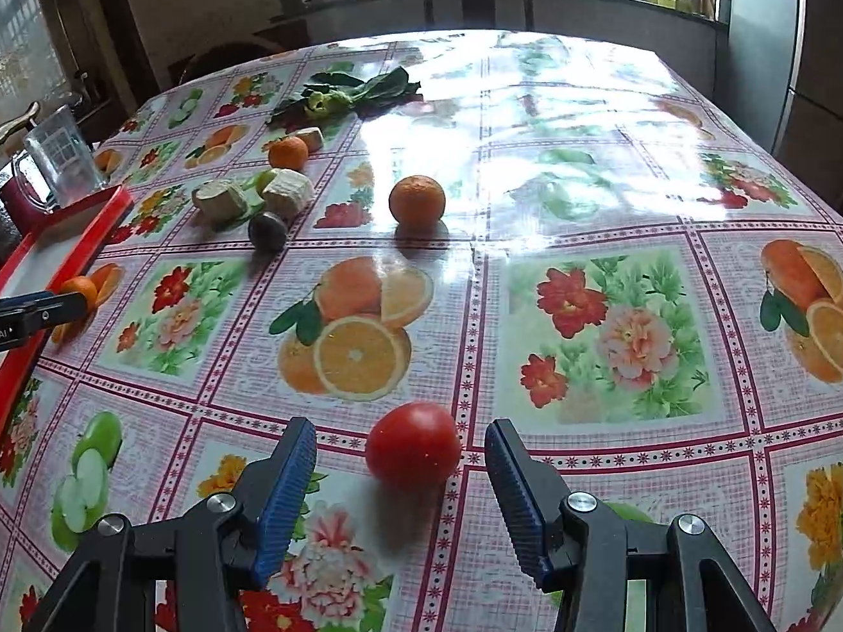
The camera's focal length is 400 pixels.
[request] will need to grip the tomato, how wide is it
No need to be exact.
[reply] I'd say 33 millimeters.
